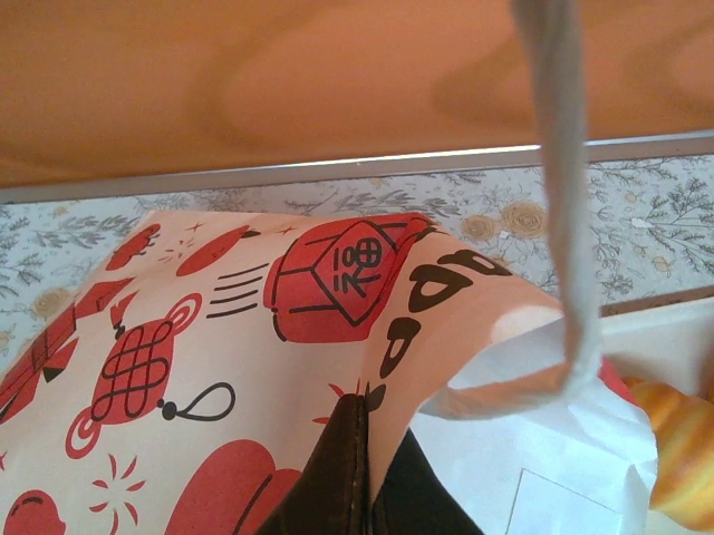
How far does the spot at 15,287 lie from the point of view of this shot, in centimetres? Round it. 36 cm.
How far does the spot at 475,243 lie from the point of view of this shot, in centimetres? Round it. 36 cm.
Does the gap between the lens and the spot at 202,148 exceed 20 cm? Yes.
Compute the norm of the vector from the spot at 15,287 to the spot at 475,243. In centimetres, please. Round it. 39 cm.
